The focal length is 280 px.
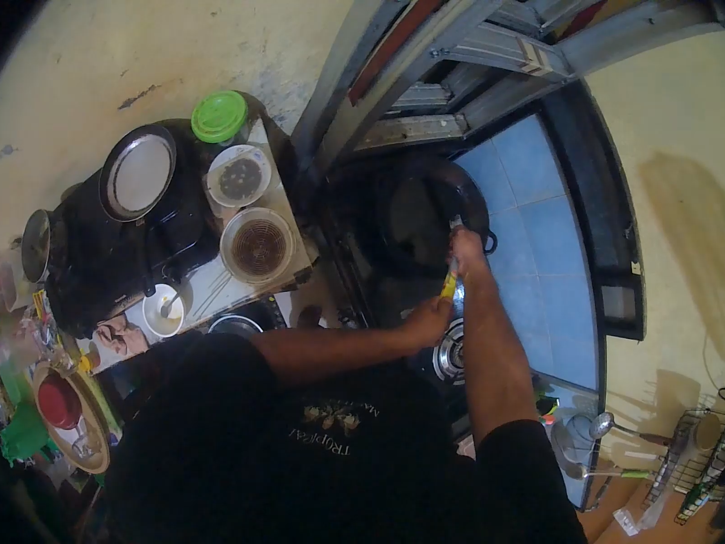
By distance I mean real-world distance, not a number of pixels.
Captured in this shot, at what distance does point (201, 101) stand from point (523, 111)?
2.346 feet

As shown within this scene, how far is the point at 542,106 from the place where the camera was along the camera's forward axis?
422 millimetres

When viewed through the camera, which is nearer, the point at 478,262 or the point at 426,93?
the point at 478,262

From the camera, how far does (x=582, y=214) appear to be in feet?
1.50

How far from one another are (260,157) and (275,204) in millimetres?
122

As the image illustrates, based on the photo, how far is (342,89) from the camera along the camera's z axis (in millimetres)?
460

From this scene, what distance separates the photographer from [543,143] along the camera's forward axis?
474 millimetres

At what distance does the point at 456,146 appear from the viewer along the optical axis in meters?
0.71

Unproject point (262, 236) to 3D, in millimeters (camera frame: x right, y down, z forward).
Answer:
(-226, -80, 599)

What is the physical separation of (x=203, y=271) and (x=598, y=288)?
37.01 inches

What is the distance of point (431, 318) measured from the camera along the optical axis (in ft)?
1.38

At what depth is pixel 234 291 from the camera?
24.59 inches

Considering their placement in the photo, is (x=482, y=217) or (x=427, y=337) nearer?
(x=427, y=337)

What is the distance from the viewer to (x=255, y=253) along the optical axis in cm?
59.7

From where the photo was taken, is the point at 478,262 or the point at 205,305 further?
the point at 205,305

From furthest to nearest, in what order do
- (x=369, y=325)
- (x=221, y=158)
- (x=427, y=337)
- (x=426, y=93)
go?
(x=369, y=325)
(x=426, y=93)
(x=221, y=158)
(x=427, y=337)

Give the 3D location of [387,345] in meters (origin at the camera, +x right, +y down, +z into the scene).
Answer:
(0.036, 0.109, 0.407)

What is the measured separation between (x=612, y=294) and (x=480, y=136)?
1.739ft

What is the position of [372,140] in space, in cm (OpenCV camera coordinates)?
(2.1, -30.9, 60.7)

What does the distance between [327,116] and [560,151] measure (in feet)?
1.70

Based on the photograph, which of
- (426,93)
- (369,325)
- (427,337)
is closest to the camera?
(427,337)

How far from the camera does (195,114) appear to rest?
0.46m

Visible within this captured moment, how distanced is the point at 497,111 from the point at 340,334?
0.61 metres
